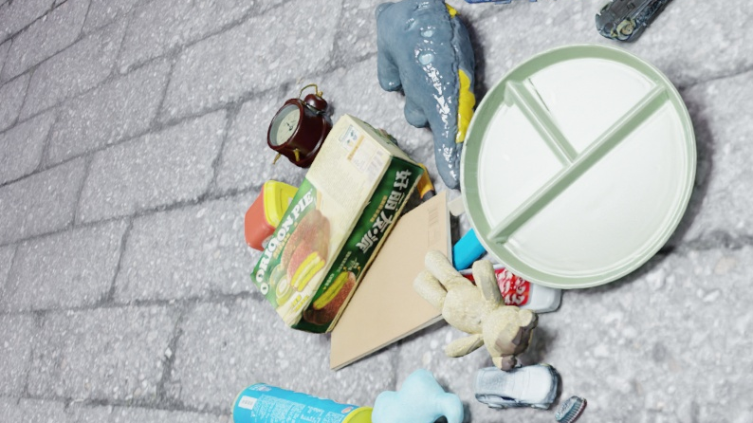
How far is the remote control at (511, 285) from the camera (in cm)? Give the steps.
Opposite edges: (462, 270), (557, 310)
Real size across the line of sight: about 10.4 cm
Size in the image = sqrt((557 - 462)^2 + (310 - 270)^2) = 103 px
Focal length: about 870 px
Distance from the camera = focal length * real size / size in the image = 870 * 10.4 / 103 = 87.8 cm
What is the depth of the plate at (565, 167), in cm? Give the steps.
Opposite edges: (579, 44), (579, 289)
Real size across the line of sight: about 22.9 cm
Size in the image = 289 - 44 = 245 px
Distance from the camera = focal length * real size / size in the image = 870 * 22.9 / 245 = 81.3 cm
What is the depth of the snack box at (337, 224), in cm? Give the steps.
Opposite edges: (389, 136), (283, 321)
Real size across the line of sight: about 25.2 cm
Size in the image = sqrt((389 - 283)^2 + (321 - 136)^2) = 213 px
Distance from the camera = focal length * real size / size in the image = 870 * 25.2 / 213 = 102.9 cm
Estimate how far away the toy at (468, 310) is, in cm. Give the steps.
Opposite edges: (413, 287), (537, 318)
Real size across the line of sight: about 12.5 cm
Size in the image = sqrt((537 - 413)^2 + (318 - 287)^2) = 128 px
Distance from the camera = focal length * real size / size in the image = 870 * 12.5 / 128 = 85.0 cm
